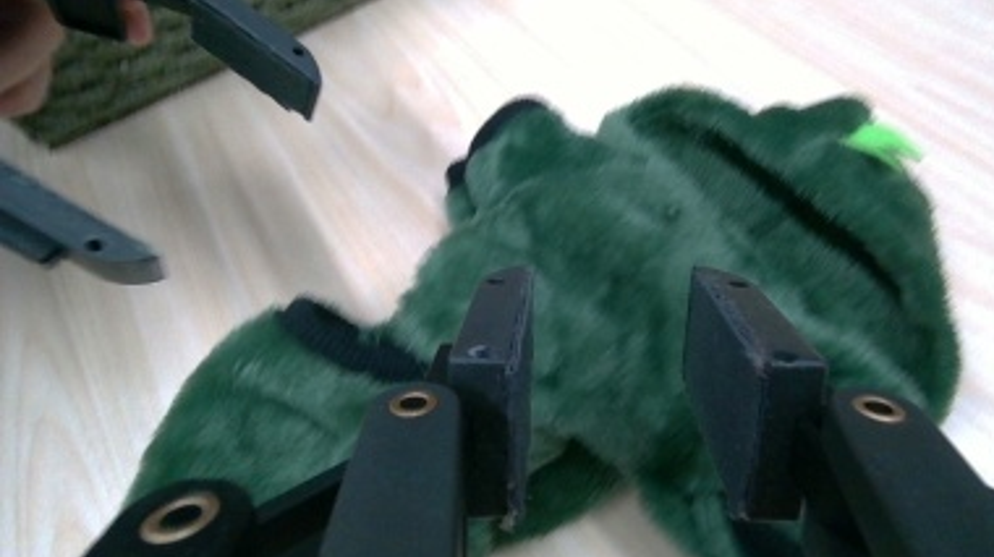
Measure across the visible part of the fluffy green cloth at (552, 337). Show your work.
Real span ≈ 12.7 cm
Edges: (534, 534), (572, 128)
Apparent span = √((572 − 534)² + (534 − 128)²) = 408 px
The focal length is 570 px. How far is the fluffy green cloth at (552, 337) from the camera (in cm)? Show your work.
Distance = focal length × real span ÷ apparent span = 570 × 12.7 ÷ 408 = 17.7 cm
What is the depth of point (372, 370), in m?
0.148
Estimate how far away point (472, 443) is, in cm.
7.5
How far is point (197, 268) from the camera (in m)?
0.232
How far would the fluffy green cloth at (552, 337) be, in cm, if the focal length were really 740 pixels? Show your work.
Distance = focal length × real span ÷ apparent span = 740 × 12.7 ÷ 408 = 23.0 cm
